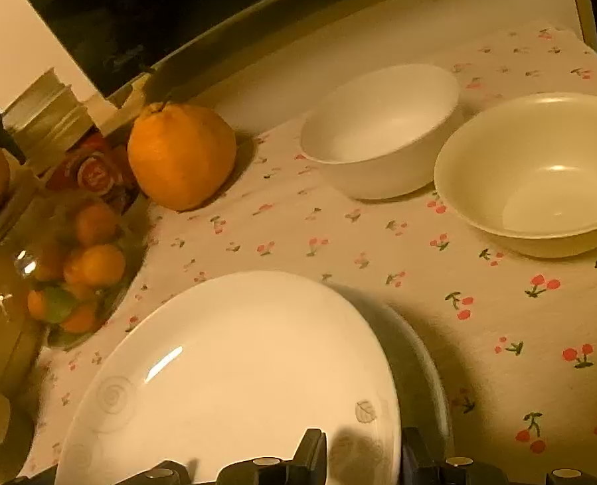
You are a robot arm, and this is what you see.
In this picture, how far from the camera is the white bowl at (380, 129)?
0.353 m, roughly.
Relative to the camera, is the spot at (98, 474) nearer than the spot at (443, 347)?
Yes.
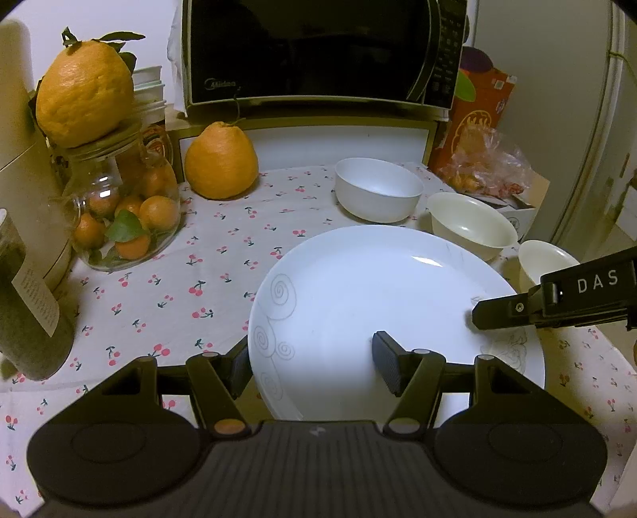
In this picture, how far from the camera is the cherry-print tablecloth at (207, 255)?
0.268 m, roughly.
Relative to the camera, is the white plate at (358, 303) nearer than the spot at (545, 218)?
Yes.
